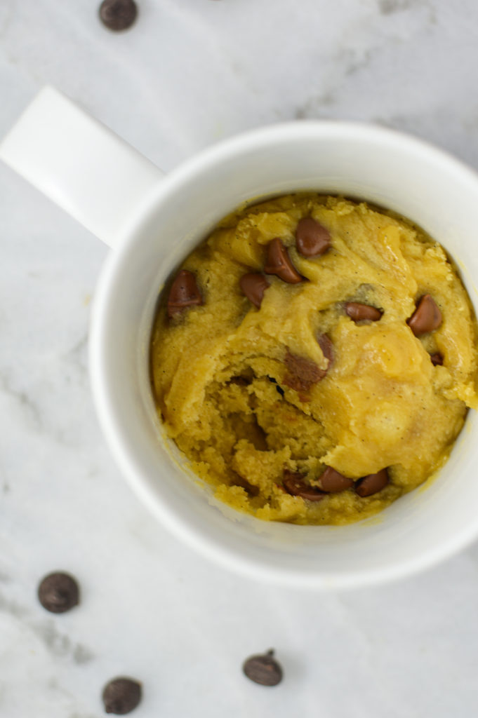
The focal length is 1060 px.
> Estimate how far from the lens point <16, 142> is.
0.215 meters.
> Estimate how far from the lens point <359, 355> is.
0.231 meters.
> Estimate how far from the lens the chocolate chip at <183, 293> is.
0.231 meters.
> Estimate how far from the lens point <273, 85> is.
0.278 meters.
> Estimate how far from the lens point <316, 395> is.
0.238 meters.
